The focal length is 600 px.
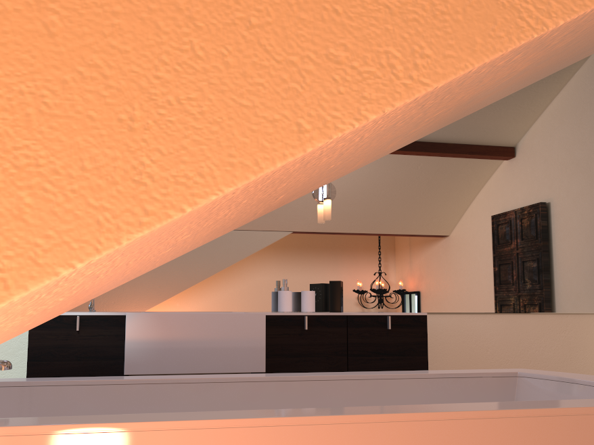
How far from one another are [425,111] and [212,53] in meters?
0.20

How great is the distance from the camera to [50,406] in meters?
1.74

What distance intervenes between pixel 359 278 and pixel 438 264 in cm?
47

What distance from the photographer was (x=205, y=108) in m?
0.33

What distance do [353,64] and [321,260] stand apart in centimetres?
293

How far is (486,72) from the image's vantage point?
43 cm

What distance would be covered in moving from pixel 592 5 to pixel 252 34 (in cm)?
22

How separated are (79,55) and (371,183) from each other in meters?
3.14

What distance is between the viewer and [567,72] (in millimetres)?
3838

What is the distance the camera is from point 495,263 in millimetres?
3497

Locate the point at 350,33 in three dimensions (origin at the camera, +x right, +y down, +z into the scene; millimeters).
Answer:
(31, -109, 354)

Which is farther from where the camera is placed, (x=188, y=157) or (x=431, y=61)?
(x=431, y=61)

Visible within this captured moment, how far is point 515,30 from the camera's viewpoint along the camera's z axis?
0.38 m

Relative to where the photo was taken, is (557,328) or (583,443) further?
(557,328)

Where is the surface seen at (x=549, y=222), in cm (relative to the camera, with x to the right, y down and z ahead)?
(150, 0, 362)

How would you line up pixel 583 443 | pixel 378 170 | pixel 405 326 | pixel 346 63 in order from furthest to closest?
pixel 378 170
pixel 405 326
pixel 583 443
pixel 346 63

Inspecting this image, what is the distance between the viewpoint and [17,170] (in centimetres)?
30

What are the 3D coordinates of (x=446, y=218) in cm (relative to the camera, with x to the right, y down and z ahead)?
(86, -2, 347)

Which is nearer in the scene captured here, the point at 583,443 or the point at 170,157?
the point at 170,157

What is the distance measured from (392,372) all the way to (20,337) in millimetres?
1898

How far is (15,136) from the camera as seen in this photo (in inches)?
11.8

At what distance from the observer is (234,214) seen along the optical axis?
17.9 inches

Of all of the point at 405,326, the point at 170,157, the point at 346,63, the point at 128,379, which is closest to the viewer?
the point at 170,157
